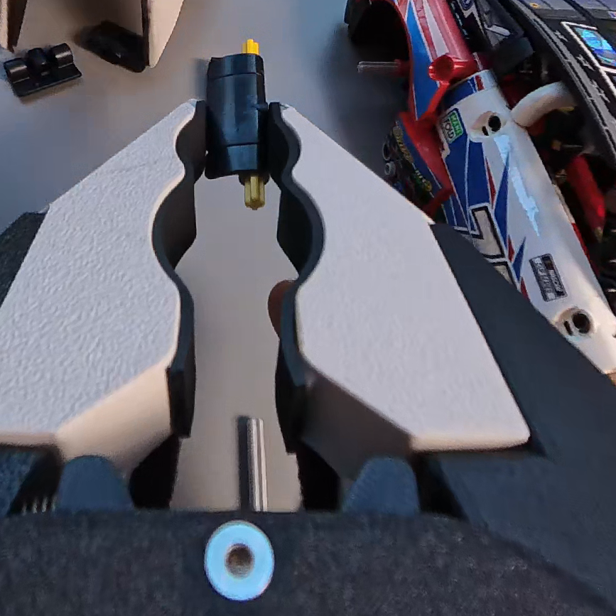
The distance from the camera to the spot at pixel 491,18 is 179 millimetres.
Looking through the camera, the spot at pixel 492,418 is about 73 millimetres away.
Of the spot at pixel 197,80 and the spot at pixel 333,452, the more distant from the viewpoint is the spot at pixel 197,80.
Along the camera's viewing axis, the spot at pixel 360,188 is 102 millimetres out.
